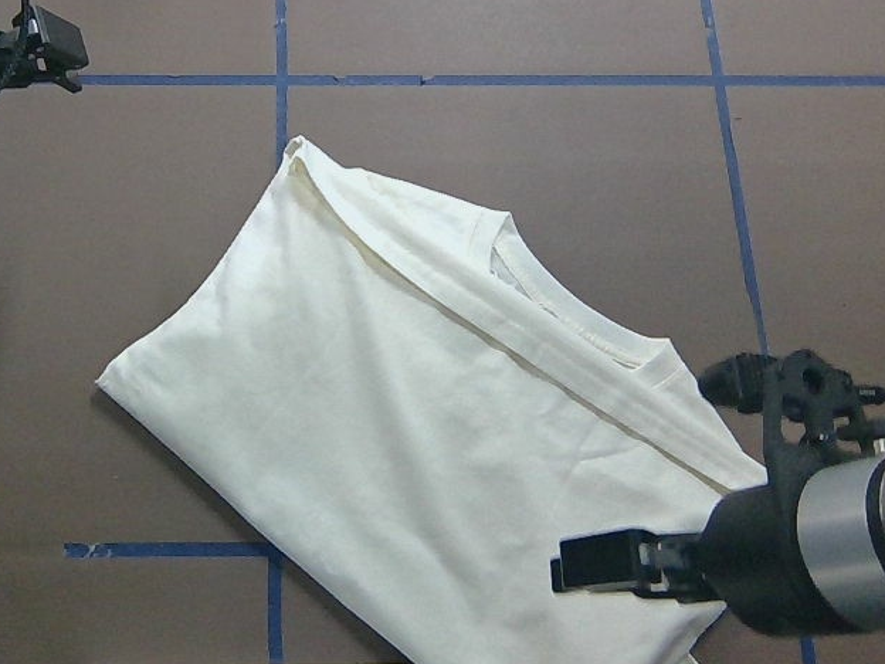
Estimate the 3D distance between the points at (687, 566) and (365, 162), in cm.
44.6
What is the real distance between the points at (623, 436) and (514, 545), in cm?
12.3
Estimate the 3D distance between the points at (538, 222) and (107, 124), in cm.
38.9
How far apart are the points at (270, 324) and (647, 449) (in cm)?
30.9
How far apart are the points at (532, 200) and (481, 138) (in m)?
0.073
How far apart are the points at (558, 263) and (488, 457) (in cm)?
17.7
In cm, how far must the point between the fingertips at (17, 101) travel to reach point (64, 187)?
14.5
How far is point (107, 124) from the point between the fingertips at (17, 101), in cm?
16.4
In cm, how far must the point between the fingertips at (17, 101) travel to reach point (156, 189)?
16.8
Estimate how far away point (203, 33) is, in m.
0.913
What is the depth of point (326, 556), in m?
0.738
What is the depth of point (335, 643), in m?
0.735
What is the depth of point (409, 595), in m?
0.726
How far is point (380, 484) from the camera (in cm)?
76.5
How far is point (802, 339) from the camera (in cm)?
81.8
